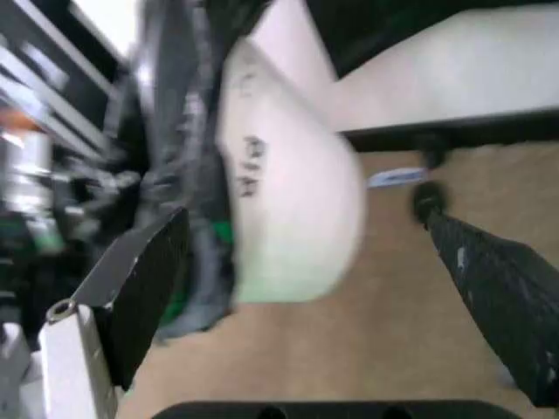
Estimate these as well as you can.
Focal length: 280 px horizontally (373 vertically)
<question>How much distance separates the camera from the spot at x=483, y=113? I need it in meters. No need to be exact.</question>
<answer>Estimated at 0.45 meters.</answer>
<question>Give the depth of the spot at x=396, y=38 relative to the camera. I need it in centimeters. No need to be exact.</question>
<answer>It's 39 centimeters away.</answer>
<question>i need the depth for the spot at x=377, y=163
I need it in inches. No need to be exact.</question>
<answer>24 inches or so.</answer>
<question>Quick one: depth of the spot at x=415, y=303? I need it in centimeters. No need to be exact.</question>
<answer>Maybe 44 centimeters.</answer>
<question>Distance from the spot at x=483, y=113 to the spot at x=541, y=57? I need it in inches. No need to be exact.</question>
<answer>I get 4 inches.</answer>
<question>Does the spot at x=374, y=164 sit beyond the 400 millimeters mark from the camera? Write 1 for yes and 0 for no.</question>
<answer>1</answer>
